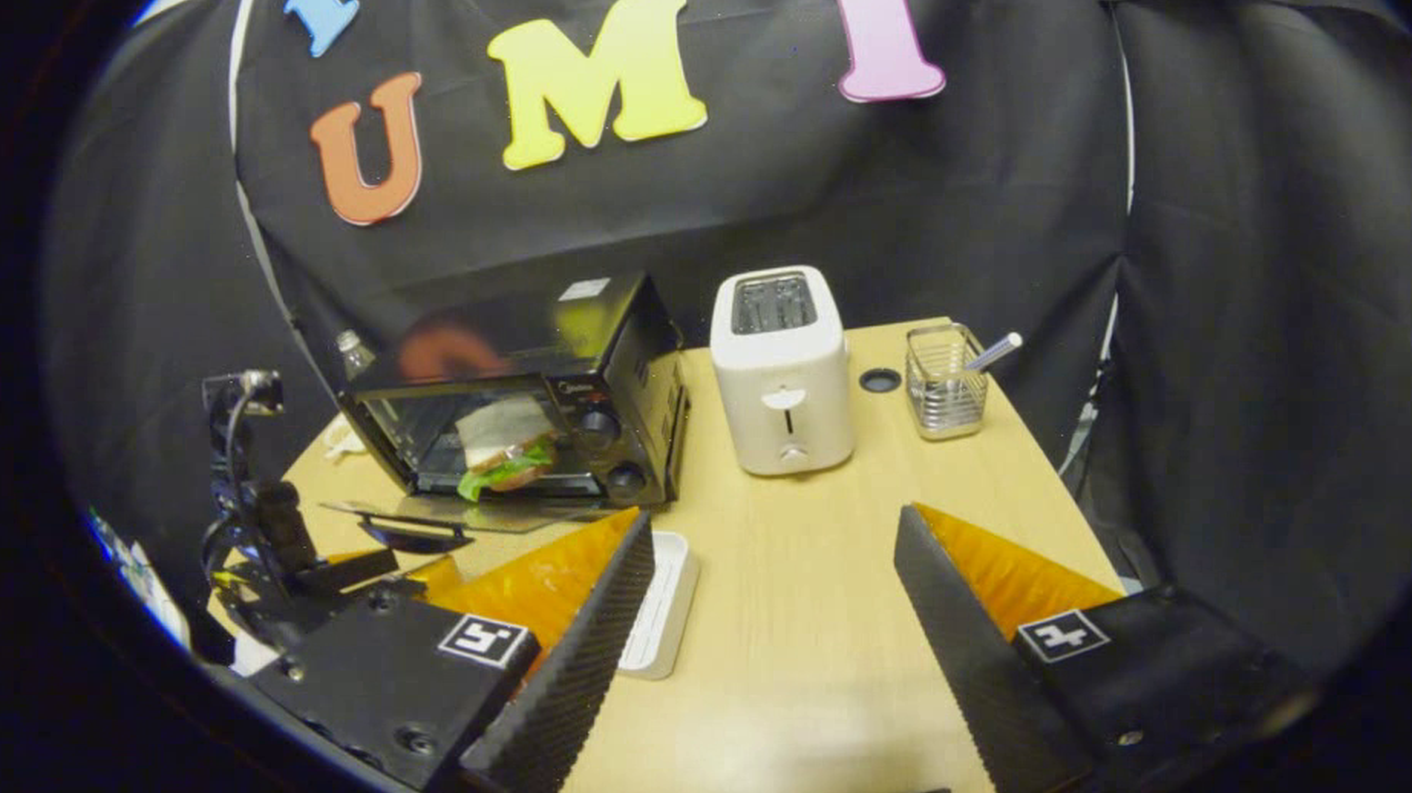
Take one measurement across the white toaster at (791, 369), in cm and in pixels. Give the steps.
Physical size ≈ 11.8 cm
Opposite edges: (717, 379), (849, 362)
Apparent size = sqrt((849 - 717)^2 + (379 - 362)^2) = 133 px
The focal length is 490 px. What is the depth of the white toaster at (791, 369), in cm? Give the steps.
Distance = focal length * physical size / apparent size = 490 * 11.8 / 133 = 43.5 cm
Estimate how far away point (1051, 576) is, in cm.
8.4
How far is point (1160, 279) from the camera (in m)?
0.592
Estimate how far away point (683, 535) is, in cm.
42.4
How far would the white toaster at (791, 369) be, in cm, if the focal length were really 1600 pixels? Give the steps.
Distance = focal length * physical size / apparent size = 1600 * 11.8 / 133 = 142.0 cm
